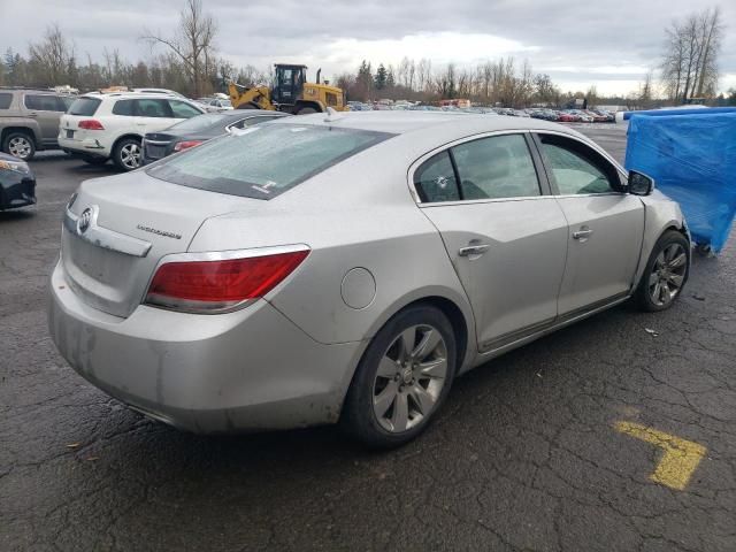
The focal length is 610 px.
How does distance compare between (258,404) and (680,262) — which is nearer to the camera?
(258,404)

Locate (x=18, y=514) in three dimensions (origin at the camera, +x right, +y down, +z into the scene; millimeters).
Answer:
(-1382, 945, 2406)

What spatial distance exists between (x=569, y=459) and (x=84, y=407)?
2.51 meters

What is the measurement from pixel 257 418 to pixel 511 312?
1574mm

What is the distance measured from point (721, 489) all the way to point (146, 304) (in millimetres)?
2563

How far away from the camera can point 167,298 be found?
2.29 meters

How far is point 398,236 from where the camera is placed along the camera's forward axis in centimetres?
268

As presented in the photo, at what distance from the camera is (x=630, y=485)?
269cm

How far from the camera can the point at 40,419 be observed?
3115mm

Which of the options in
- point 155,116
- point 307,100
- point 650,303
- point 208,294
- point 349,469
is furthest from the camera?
point 307,100

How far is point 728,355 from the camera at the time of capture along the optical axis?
4133 mm

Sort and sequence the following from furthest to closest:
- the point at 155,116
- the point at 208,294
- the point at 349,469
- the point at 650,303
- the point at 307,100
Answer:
the point at 307,100 → the point at 155,116 → the point at 650,303 → the point at 349,469 → the point at 208,294

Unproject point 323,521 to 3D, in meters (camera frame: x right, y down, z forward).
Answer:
(-0.18, 0.98, 2.42)

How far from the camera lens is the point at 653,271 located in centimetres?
470

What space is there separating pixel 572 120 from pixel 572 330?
64.8m

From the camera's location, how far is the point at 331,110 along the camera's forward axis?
12.4 feet

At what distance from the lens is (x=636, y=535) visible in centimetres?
238

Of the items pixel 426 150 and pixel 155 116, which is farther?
pixel 155 116

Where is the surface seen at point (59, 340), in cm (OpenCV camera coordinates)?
(-137, 29, 269)

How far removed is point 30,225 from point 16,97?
27.8 feet

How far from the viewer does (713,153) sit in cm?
641

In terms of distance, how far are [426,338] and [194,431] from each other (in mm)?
1114

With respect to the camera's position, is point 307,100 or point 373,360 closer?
point 373,360
